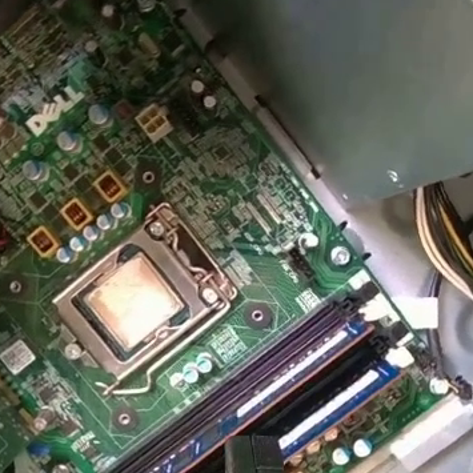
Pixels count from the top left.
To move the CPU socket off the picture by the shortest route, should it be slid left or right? Left
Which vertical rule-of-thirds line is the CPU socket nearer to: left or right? Left
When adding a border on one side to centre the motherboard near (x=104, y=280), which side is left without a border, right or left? Right
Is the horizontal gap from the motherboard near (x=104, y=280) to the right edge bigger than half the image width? Yes
